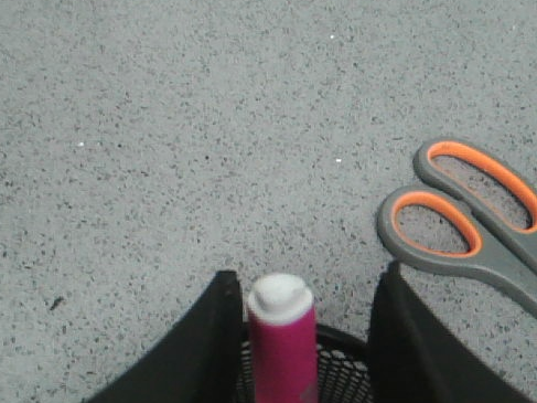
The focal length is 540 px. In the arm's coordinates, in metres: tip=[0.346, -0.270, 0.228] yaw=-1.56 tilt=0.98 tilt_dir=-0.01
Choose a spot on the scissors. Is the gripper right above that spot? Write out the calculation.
Scissors: at (485, 233)
Where the gripper would land: (305, 321)
Error right in the image ≈ 0.091 m
Error up in the image ≈ 0.080 m
Image right, in the arm's axes = (cos(yaw), sin(yaw)) = (cos(-1.56), sin(-1.56)) = (0.011, -1.000)
Image up, in the arm's axes = (-sin(yaw), cos(yaw)) = (1.000, 0.011)
Move = error right × image right + error up × image up = 0.091 × (0.011, -1.000) + 0.080 × (1.000, 0.011) = (0.081, -0.090) m
Goal = tip + move = (0.346, -0.270) + (0.081, -0.090) = (0.427, -0.360) m
Distance to move = √(0.081² + (-0.090)²) = 0.121 m
Lined up (within 0.02 m)? 0.121 ≥ 0.02, so no
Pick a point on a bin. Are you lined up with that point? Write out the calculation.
Bin: at (342, 389)
Where the gripper would land: (305, 321)
Error right in the image ≈ 0.012 m
Error up in the image ≈ -0.006 m
Image right, in the arm's axes = (cos(yaw), sin(yaw)) = (cos(-1.56), sin(-1.56)) = (0.011, -1.000)
Image up, in the arm's axes = (-sin(yaw), cos(yaw)) = (1.000, 0.011)
Move = error right × image right + error up × image up = 0.012 × (0.011, -1.000) + (-0.006) × (1.000, 0.011) = (-0.006, -0.012) m
Goal = tip + move = (0.346, -0.270) + (-0.006, -0.012) = (0.340, -0.282) m
Distance to move = √((-0.006)² + (-0.012)²) = 0.013 m
Lined up (within 0.02 m)? 0.013 < 0.02, so yes
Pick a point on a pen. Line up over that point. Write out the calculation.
Pen: at (283, 366)
Where the gripper would land: (305, 321)
Error right in the image ≈ -0.005 m
Error up in the image ≈ -0.007 m
Image right, in the arm's axes = (cos(yaw), sin(yaw)) = (cos(-1.56), sin(-1.56)) = (0.011, -1.000)
Image up, in the arm's axes = (-sin(yaw), cos(yaw)) = (1.000, 0.011)
Move = error right × image right + error up × image up = -0.005 × (0.011, -1.000) + (-0.007) × (1.000, 0.011) = (-0.007, 0.005) m
Goal = tip + move = (0.346, -0.270) + (-0.007, 0.005) = (0.339, -0.265) m
Distance to move = √((-0.007)² + 0.005²) = 0.009 m
Lined up before the move (within 0.02 m)? 0.009 < 0.02, so yes
